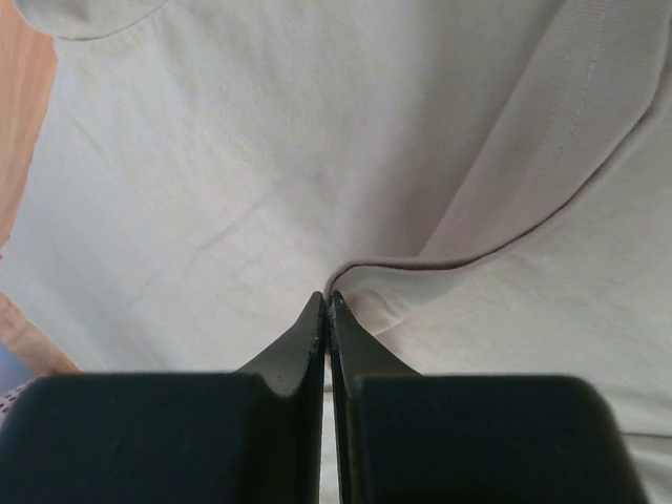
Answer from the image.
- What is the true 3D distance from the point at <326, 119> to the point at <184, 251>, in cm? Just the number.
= 14
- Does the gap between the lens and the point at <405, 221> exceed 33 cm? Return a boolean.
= False
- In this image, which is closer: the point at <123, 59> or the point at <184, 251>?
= point at <123, 59>
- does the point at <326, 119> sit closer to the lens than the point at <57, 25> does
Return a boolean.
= True
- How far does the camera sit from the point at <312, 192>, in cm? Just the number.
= 18
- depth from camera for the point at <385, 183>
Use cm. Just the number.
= 16
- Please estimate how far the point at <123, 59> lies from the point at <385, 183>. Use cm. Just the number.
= 14
